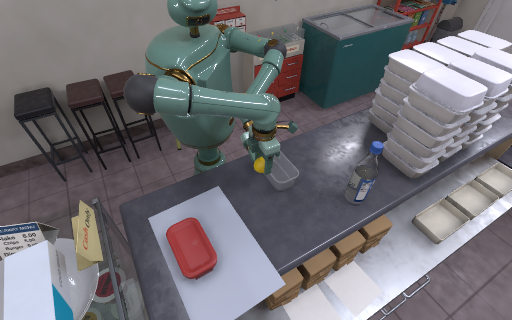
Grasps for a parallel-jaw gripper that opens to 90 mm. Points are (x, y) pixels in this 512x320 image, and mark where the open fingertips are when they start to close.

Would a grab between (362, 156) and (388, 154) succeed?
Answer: Yes

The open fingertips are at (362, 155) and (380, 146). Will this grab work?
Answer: Yes

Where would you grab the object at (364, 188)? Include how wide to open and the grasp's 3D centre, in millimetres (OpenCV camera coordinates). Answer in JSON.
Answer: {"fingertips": [[362, 150], [384, 159]], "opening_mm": 62, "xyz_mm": [321, -14, 745]}

